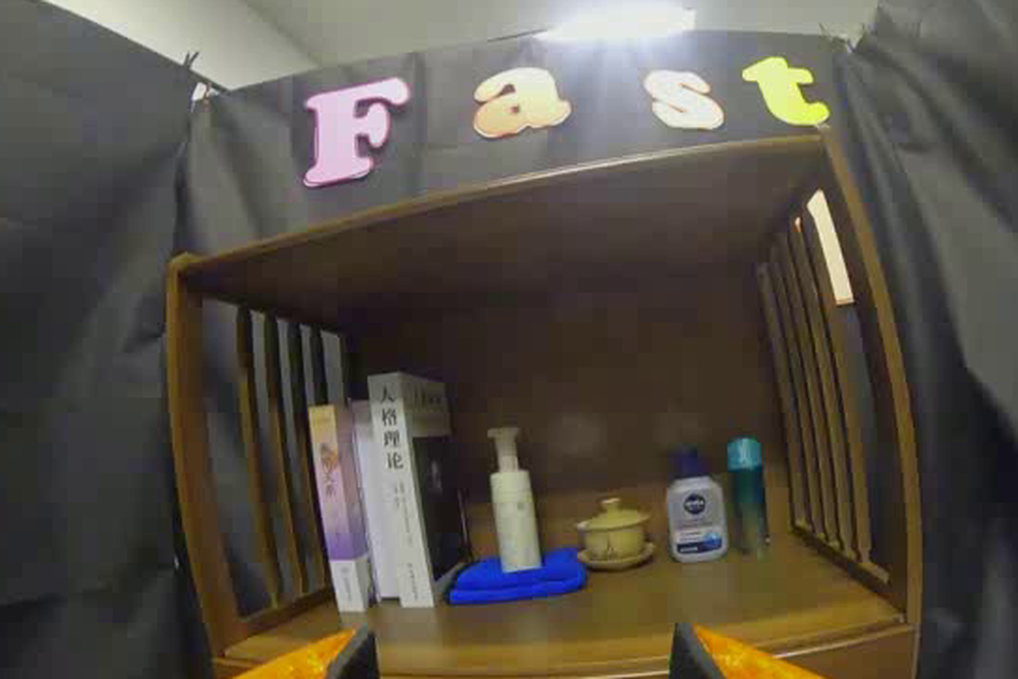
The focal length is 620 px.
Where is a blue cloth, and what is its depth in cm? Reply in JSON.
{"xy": [488, 586], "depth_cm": 57.9}
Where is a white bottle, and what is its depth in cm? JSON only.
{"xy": [512, 486], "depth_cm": 64.7}
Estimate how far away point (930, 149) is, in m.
1.117
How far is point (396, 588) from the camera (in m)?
0.599
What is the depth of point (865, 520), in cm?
43.7
